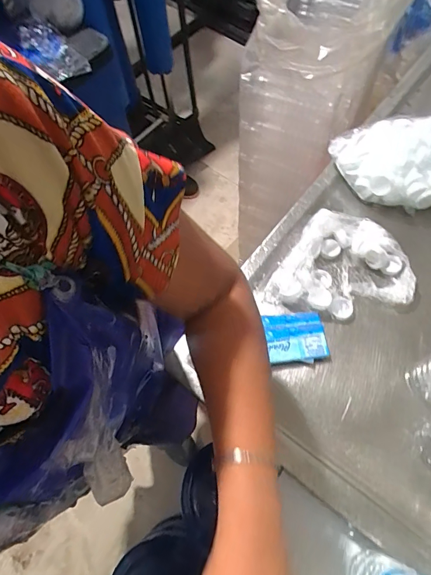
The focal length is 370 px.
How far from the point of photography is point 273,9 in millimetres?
695

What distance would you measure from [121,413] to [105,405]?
0.04 meters

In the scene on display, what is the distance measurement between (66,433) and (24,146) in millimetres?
168

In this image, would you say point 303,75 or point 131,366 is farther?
point 303,75

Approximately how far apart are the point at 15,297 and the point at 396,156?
22.72 inches

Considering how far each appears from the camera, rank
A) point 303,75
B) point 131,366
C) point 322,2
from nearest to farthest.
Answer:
point 131,366 → point 303,75 → point 322,2

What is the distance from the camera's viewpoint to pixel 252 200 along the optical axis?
3.602 feet

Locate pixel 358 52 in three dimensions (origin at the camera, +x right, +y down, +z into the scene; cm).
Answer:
(25.0, -41.2, 65.2)

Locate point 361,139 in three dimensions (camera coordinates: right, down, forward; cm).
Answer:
(23.7, -24.1, 60.7)

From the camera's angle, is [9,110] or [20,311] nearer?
[9,110]

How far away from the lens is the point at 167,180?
0.882ft

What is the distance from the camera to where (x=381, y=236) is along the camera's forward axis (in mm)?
567

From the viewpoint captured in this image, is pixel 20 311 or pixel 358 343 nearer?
pixel 20 311

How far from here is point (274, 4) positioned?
0.69 metres

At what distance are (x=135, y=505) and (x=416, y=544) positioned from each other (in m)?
1.03

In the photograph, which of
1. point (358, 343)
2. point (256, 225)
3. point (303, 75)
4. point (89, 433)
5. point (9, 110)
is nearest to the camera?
point (9, 110)

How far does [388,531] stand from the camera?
0.42 metres

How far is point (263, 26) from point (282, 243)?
451 millimetres

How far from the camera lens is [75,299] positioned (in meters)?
0.24

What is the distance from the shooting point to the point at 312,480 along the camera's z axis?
449mm

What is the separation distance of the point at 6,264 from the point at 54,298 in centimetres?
3.4

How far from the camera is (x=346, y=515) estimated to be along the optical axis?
428 millimetres

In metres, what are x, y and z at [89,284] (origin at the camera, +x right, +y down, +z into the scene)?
(-0.087, -0.002, 0.257)
